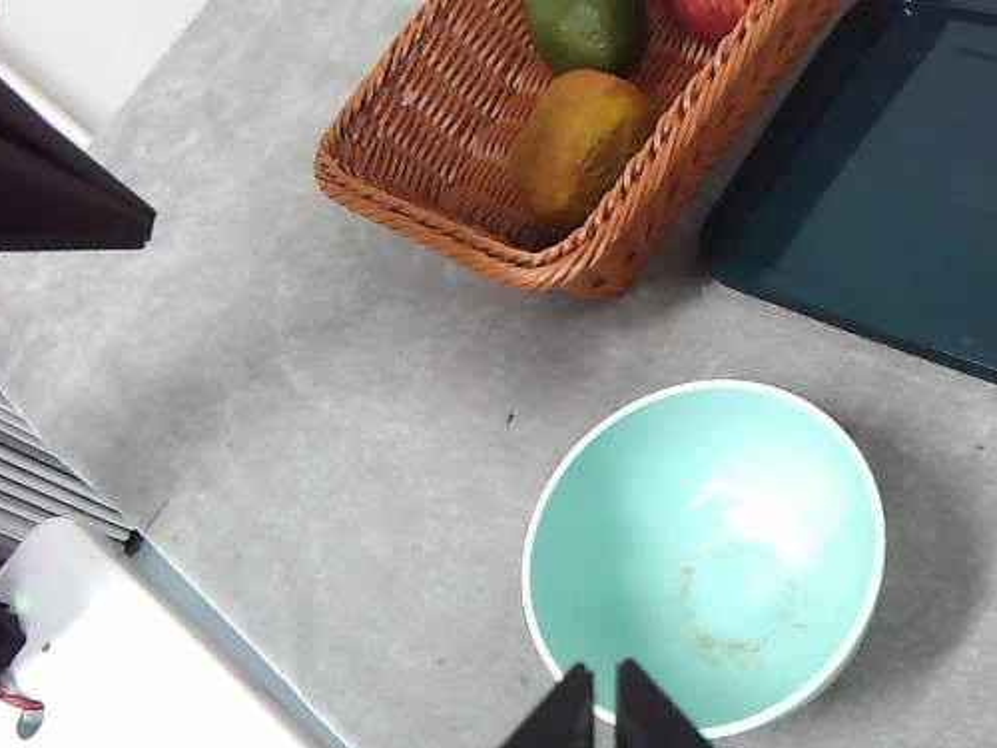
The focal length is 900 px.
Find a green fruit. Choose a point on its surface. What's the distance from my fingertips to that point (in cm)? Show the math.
Where the fingertips would meet: pixel (607, 692), depth ~ 12.3 cm
Green fruit: pixel (585, 30), depth ~ 42.1 cm
Forward = object depth - fingertip depth = 42.1 - 12.3 = 29.8 cm
Right of the fingertips ~ -0.8 cm
Down from the fingertips ~ -23.7 cm
Total distance = sqrt(forward**2 + right**2 + down**2) = sqrt(29.8**2 + (-0.8)**2 + (-23.7)**2) = 38.1 cm
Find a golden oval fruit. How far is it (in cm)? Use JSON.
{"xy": [579, 142], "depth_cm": 38.5}
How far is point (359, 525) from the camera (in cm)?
42.0
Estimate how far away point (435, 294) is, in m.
0.46
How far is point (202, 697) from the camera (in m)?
0.41
